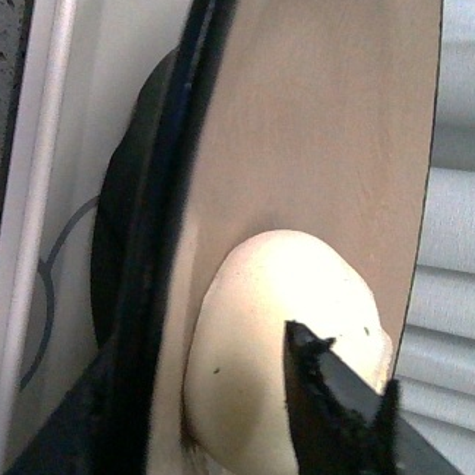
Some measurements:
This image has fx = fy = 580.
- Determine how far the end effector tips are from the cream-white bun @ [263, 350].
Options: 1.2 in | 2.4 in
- 1.2 in
